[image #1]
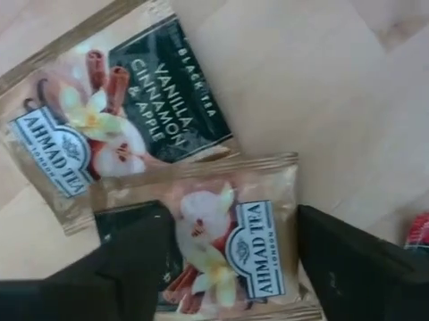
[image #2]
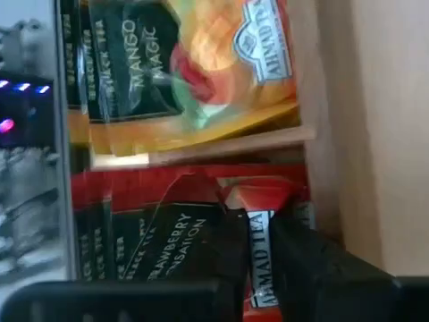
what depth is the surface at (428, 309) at 34mm
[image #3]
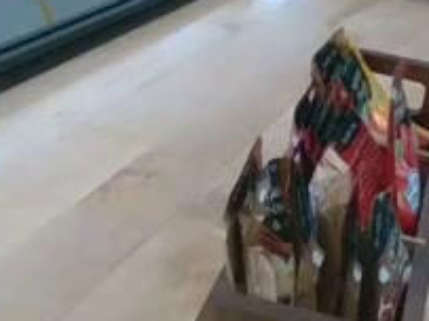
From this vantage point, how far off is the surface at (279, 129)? 455mm
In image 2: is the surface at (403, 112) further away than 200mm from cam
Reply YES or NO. NO
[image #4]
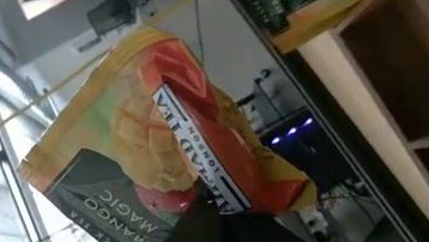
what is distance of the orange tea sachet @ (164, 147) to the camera 103mm
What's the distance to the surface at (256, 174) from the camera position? 96mm
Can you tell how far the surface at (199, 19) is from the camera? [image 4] 3767mm
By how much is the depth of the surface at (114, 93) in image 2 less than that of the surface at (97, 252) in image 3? 213mm
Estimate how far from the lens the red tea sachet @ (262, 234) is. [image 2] 94mm
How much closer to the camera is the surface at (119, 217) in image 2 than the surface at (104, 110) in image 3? 340mm
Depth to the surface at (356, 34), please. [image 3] 605mm
